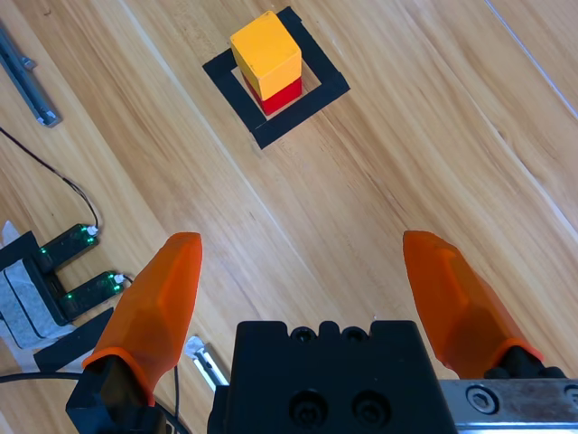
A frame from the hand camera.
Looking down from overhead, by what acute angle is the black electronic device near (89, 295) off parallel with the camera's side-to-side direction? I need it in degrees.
29

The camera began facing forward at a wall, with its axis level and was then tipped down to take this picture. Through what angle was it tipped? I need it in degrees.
85

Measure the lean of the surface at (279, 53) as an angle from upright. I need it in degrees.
90

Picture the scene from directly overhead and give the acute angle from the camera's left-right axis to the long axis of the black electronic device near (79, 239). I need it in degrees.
34

